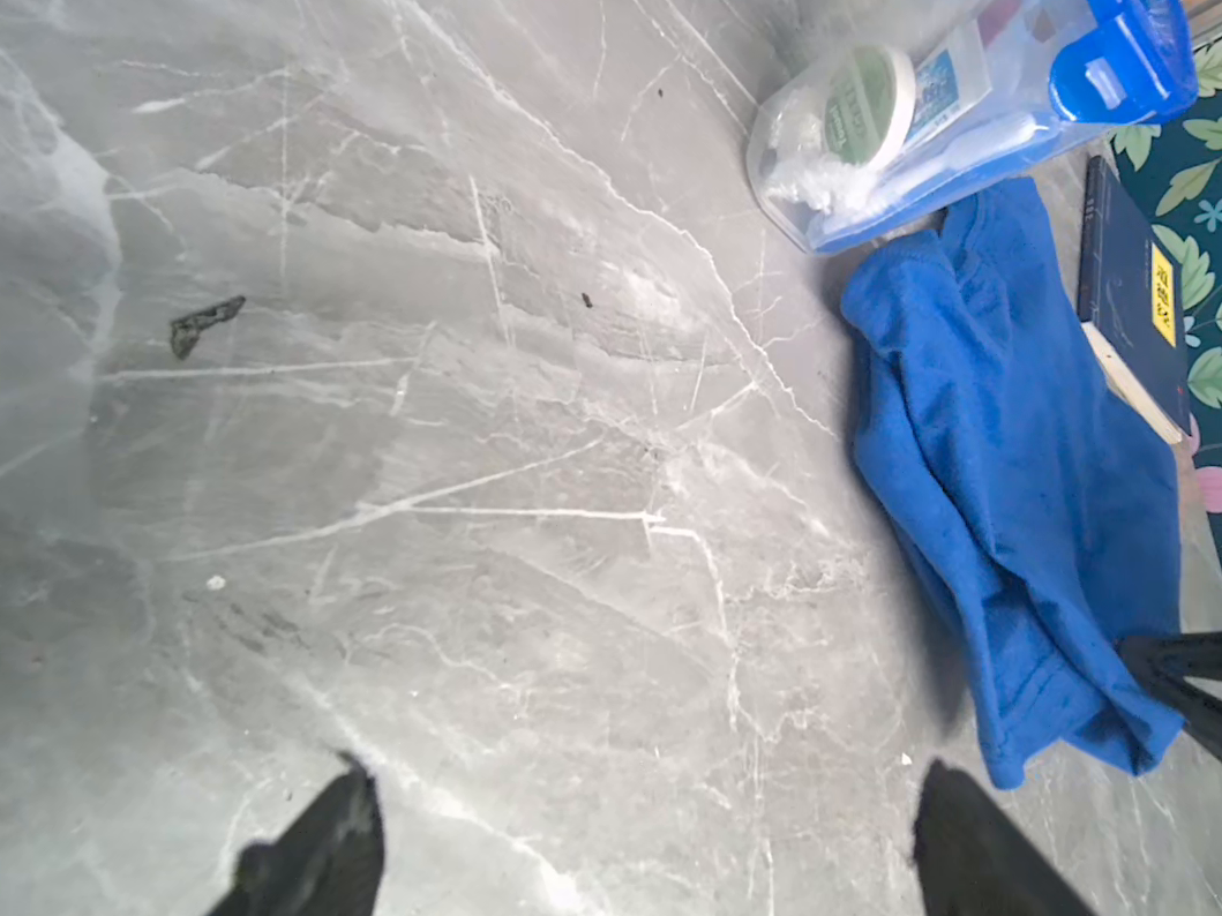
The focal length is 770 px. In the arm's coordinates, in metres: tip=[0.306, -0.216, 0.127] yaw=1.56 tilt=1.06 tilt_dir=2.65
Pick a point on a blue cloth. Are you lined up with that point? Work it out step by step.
Blue cloth: at (1021, 475)
Spot straight below the gripper: (325, 791)
Error right in the picture ≈ 0.300 m
Error up in the picture ≈ 0.119 m
Picture right, in the arm's axes = (cos(yaw), sin(yaw)) = (cos(1.56), sin(1.56)) = (0.011, 1.000)
Picture up, in the arm's axes = (-sin(yaw), cos(yaw)) = (-1.000, 0.011)
Move = error right · picture right + error up · picture up = 0.300 · (0.011, 1.000) + 0.119 · (-1.000, 0.011) = (-0.116, 0.301) m
New position = tip + move = (0.306, -0.216) + (-0.116, 0.301) = (0.190, 0.085) m
Length of the move = √((-0.116)² + 0.301²) = 0.323 m
Lined up (within 0.02 m)? 0.323 ≥ 0.02, so no
